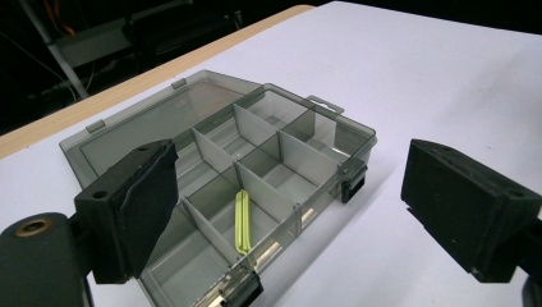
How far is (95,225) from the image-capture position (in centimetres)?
6.5

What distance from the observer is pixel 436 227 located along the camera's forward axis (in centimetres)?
8.3

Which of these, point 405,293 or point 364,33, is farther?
point 364,33

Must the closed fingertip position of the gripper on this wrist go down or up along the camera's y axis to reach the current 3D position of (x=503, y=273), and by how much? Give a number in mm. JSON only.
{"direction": "down", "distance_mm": 23}

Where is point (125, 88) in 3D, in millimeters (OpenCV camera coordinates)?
(-220, -98, 421)

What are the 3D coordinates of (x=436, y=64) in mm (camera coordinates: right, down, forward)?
(226, -120, 372)

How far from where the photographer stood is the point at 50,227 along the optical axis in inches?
2.39

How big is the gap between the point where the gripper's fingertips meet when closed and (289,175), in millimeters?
139

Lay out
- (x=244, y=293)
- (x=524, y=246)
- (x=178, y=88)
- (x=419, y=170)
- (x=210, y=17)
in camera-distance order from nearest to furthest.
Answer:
(x=524, y=246), (x=419, y=170), (x=244, y=293), (x=178, y=88), (x=210, y=17)

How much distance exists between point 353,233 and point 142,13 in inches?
57.64

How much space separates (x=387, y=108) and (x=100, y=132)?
32.9 centimetres

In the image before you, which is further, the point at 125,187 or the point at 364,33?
the point at 364,33

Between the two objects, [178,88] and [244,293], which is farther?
[178,88]

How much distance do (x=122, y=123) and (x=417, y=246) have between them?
32.4 cm

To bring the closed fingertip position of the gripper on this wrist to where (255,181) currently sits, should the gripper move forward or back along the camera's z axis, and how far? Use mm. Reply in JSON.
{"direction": "forward", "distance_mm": 93}

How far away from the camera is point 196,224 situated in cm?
21.5

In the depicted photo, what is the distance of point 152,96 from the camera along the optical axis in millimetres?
351

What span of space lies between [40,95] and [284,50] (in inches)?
60.91

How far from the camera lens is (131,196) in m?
0.070

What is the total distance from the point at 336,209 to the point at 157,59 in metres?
1.040

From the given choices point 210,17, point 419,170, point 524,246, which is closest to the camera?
point 524,246

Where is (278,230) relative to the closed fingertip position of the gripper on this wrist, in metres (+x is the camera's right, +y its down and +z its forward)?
(-0.006, 0.042, 0.059)

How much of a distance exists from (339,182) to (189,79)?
0.264 meters

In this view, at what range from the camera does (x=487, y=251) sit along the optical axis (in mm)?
66

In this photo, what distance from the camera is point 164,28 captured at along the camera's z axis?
1137mm

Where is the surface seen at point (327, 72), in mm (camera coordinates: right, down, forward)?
(80, -110, 379)

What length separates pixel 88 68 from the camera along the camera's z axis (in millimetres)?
1465
